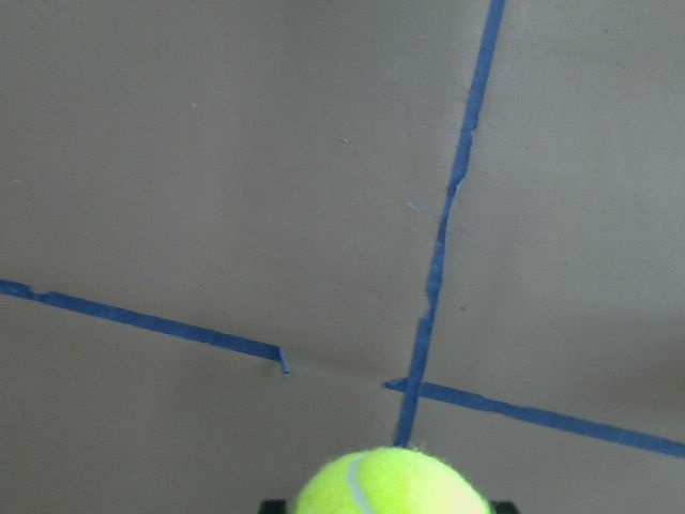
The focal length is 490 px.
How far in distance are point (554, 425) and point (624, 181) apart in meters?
0.17

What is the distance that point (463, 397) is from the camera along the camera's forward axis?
325 mm

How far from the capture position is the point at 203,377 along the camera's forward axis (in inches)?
13.14

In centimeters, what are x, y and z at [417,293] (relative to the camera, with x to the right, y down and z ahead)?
(5.0, 2.6, 33.2)

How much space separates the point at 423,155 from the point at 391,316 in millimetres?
112

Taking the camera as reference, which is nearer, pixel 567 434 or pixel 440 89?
pixel 567 434

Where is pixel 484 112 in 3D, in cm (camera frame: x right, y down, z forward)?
(9.7, -9.8, 34.1)

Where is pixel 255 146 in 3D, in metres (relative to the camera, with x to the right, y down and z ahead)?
(-0.062, -0.077, 0.347)

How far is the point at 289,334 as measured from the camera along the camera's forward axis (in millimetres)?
334

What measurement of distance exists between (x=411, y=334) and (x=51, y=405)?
0.25 meters

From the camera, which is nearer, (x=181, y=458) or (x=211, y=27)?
(x=181, y=458)

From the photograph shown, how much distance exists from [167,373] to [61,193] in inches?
5.85

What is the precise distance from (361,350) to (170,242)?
0.15m

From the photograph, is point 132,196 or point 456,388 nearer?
point 456,388

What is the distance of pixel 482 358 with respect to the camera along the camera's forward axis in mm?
326

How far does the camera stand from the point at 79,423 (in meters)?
0.34

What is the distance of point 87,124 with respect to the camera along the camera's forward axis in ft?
1.16

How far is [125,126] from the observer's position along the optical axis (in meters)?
0.35

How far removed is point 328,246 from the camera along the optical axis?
1.109ft

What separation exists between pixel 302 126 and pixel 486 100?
0.422ft

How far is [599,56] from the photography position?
34.0 cm
